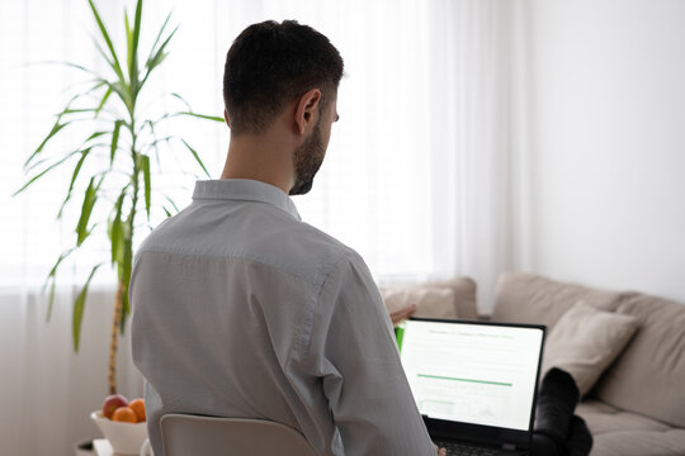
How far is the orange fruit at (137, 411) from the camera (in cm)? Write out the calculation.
Endpoints: (137, 398), (137, 423)
Actual size ≈ 7.0 cm
Size in the image = 423 − 398 = 25 px
Focal length ≈ 730 px
Depth = focal length × actual size ÷ size in the image = 730 × 7.0 ÷ 25 = 204.4 cm
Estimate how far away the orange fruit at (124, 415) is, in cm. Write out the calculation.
Endpoints: (111, 417), (138, 419)
Actual size ≈ 7.4 cm
Size in the image = √((138 − 111)² + (419 − 417)²) = 27 px
Depth = focal length × actual size ÷ size in the image = 730 × 7.4 ÷ 27 = 200.1 cm
